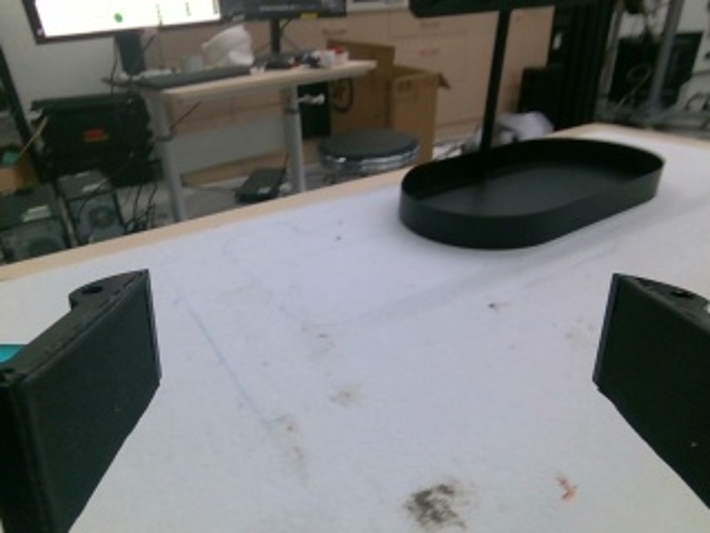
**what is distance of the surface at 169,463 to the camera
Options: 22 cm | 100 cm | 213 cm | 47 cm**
22 cm

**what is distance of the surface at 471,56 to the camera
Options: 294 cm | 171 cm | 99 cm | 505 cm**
294 cm

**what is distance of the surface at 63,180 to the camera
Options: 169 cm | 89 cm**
169 cm

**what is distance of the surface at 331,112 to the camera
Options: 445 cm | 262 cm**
262 cm

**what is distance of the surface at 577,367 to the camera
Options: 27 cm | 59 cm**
27 cm

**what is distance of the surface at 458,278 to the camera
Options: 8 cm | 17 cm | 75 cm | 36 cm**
36 cm

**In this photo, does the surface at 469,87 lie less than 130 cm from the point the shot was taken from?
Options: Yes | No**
No

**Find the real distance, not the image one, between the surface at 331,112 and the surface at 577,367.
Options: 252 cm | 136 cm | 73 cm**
252 cm

